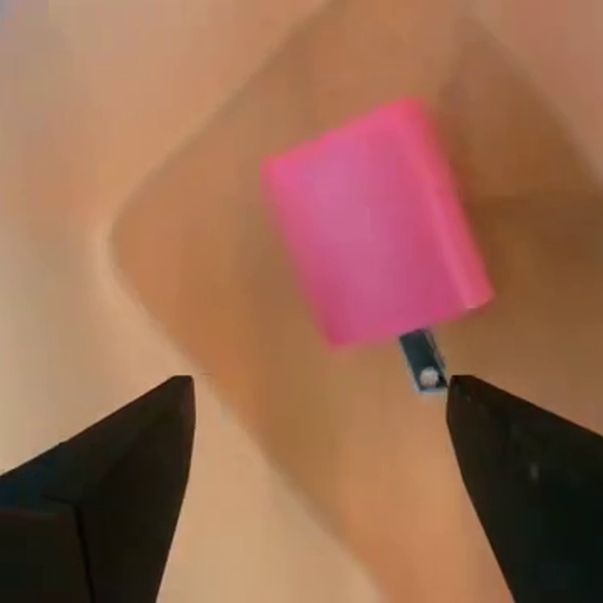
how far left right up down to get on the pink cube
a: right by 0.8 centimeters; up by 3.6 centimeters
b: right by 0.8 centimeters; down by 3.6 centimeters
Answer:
a
